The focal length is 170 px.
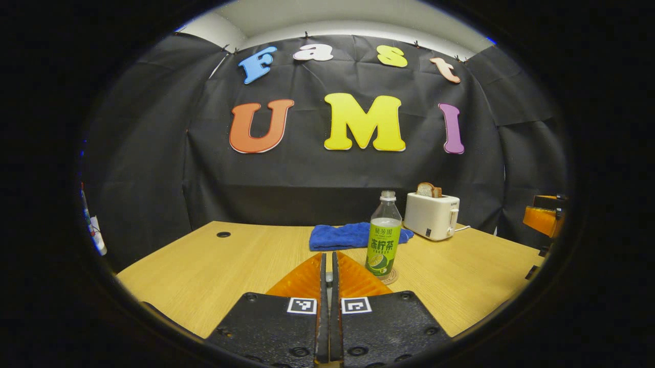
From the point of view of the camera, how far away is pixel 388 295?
6.5 centimetres

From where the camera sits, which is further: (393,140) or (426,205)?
(393,140)

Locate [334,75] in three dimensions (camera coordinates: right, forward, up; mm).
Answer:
(35, 612, 616)

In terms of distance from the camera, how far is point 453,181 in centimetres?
61.2

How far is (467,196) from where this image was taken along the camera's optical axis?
0.593 m

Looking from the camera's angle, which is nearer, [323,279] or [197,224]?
[323,279]

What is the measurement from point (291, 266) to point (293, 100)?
72.2 centimetres

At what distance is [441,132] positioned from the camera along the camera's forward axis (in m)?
0.593

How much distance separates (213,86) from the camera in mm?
572

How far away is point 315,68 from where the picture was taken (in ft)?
2.029

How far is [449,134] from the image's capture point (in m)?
0.587

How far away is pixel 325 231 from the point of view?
0.508 meters

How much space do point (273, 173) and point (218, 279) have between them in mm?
479

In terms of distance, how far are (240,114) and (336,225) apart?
0.714 meters

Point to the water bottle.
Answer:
[384, 240]

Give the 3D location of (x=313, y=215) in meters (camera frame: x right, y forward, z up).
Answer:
(-0.052, 0.631, -0.122)

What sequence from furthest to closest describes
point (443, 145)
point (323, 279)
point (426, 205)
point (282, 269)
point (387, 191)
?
point (443, 145), point (426, 205), point (282, 269), point (387, 191), point (323, 279)

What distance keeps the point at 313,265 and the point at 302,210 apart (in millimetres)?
521
